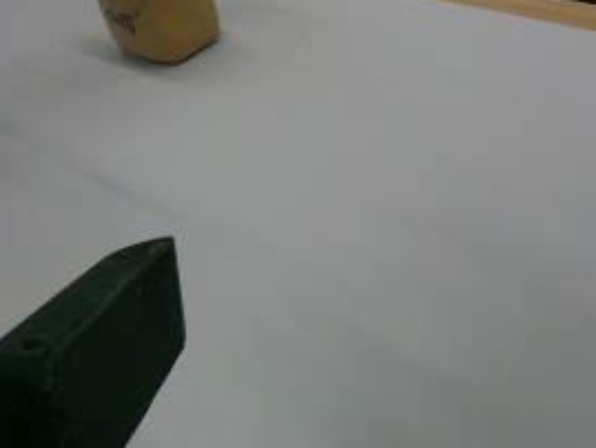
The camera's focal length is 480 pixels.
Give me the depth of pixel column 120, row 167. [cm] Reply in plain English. Maybe 28.5 centimetres.
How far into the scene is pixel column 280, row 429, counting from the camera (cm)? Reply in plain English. Approximately 16.7 centimetres.
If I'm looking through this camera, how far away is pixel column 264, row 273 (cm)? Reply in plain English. Estimated at 21.5 centimetres.
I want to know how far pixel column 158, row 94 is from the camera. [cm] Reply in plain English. Maybe 33.8 centimetres.
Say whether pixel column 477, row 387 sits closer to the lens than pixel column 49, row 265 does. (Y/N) Y.
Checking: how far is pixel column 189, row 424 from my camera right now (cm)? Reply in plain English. 17.4 centimetres from the camera.
